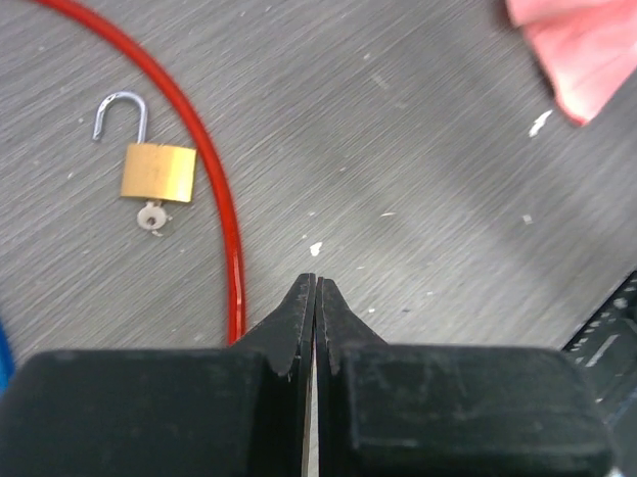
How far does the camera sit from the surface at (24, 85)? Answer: 29.0 cm.
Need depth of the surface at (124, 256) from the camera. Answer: 28.2 cm.
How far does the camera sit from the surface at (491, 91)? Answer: 35.5 cm.
